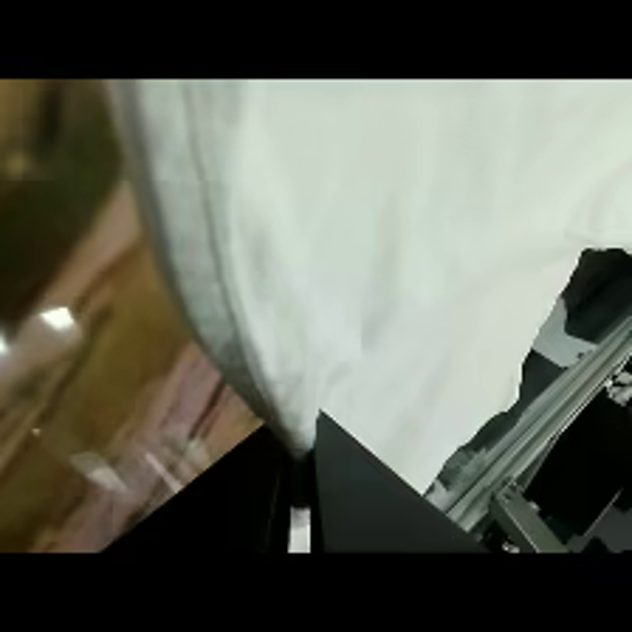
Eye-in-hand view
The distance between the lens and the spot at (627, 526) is 65 cm.
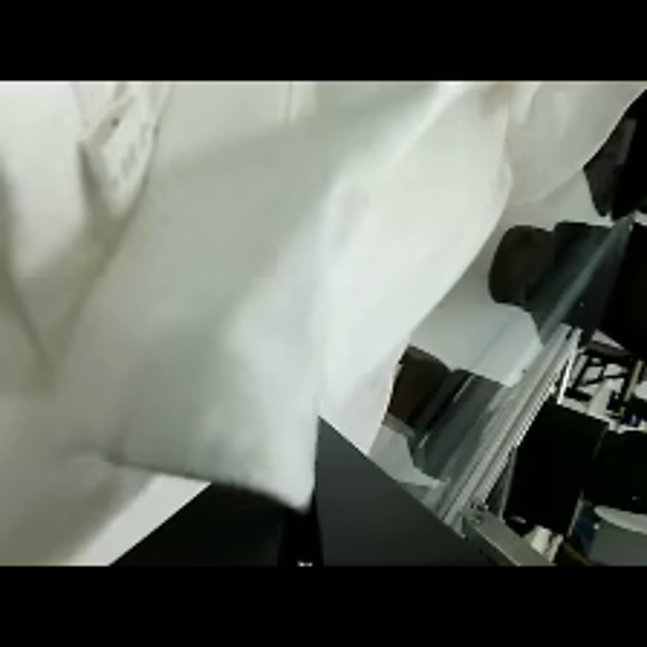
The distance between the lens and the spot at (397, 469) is 51 cm.
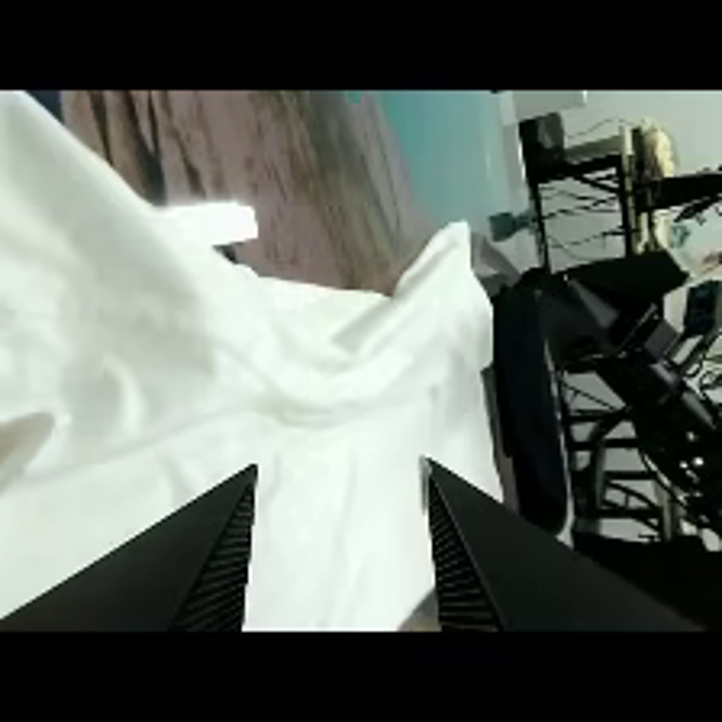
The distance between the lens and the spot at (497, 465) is 87 cm.
